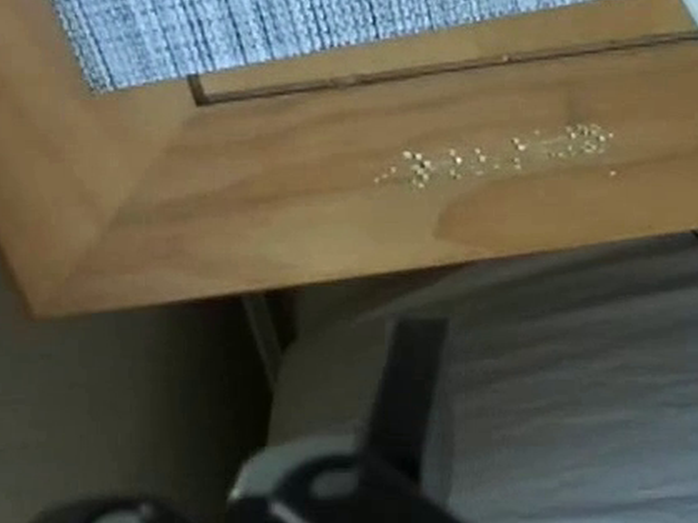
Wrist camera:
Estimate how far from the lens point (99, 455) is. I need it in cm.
68.3cm.
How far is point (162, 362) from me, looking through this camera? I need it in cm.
76.4cm.
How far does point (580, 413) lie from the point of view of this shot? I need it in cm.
69.5cm.
